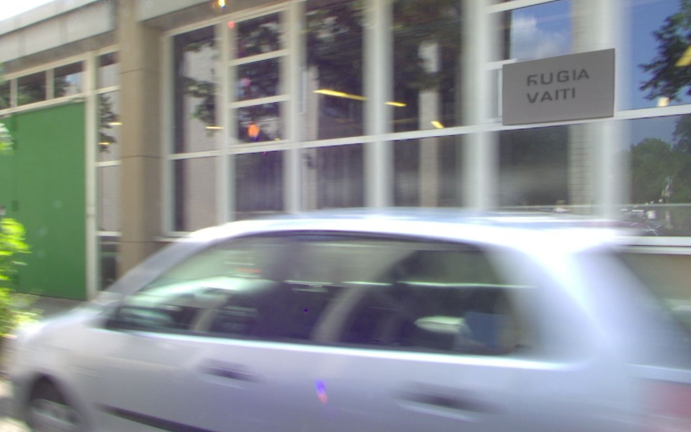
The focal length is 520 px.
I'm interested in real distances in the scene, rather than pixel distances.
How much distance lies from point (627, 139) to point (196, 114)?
57.0 feet

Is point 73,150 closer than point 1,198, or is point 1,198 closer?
point 73,150

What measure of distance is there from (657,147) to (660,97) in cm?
1631

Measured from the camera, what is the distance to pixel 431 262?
2100mm

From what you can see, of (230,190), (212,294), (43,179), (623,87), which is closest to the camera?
(212,294)

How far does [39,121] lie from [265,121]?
50.9 feet

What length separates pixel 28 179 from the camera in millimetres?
9497

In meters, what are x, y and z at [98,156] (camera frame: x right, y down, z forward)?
(-4.26, -0.99, 8.60)

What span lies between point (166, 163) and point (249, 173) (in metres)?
1.63

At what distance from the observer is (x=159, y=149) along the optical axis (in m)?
7.79

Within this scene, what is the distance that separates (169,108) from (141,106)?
0.50 metres

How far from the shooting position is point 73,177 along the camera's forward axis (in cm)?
886

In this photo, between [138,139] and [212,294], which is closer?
[212,294]

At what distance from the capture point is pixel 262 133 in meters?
24.2

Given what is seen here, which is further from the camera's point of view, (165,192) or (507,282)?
(165,192)

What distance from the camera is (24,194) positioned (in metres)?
9.55

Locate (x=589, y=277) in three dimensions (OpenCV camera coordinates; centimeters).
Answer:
(75, 19, 174)

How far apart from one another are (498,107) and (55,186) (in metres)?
7.75

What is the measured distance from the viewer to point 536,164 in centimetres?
566

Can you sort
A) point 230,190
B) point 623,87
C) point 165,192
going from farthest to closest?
point 165,192
point 230,190
point 623,87

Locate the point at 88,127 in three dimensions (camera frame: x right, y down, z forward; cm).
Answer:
(-449, -148, 867)

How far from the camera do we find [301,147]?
22.6ft

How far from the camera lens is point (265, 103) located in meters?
7.15
